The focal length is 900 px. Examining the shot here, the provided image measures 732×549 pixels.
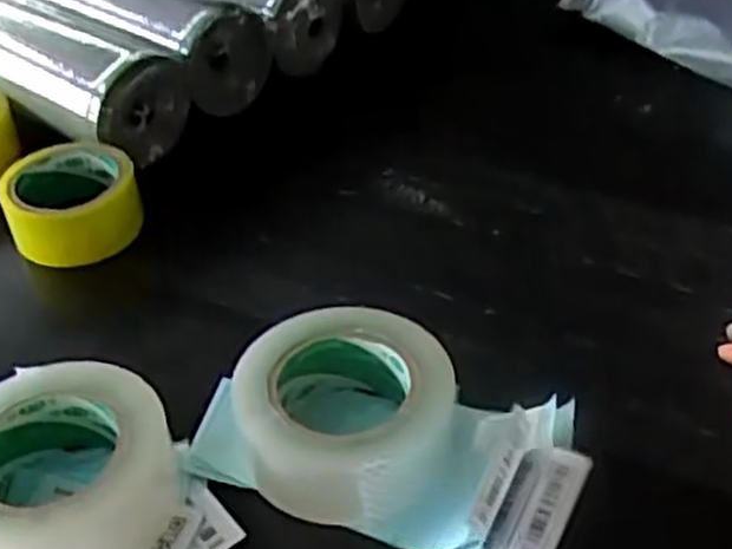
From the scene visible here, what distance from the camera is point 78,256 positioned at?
2.211 feet

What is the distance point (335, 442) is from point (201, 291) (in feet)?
0.734

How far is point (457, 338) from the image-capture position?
61.1 cm

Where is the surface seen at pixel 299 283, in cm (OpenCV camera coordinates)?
(-4.9, 0.7, 66.4)

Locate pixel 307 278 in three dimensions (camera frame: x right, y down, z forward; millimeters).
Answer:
(-43, 3, 668)

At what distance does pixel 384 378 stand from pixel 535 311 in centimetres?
13.4

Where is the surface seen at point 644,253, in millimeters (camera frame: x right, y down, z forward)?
(204, -16, 660)

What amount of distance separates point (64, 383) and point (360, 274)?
0.763 feet

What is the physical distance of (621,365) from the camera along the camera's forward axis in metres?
0.588

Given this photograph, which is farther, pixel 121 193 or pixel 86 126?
pixel 86 126

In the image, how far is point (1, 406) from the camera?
1.655 ft

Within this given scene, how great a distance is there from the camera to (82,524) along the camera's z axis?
0.464 meters

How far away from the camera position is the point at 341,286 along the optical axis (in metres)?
0.661

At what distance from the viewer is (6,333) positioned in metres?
0.625

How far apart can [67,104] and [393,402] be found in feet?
1.337

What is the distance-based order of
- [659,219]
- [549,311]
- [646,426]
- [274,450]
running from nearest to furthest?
1. [274,450]
2. [646,426]
3. [549,311]
4. [659,219]

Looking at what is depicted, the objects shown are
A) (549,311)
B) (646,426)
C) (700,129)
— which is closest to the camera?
(646,426)

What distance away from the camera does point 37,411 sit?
518 millimetres

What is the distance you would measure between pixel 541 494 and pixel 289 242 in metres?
0.309

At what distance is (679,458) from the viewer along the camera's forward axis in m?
0.529

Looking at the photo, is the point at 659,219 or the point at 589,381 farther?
the point at 659,219

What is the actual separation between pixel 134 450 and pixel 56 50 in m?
0.443

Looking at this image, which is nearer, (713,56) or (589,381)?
(589,381)
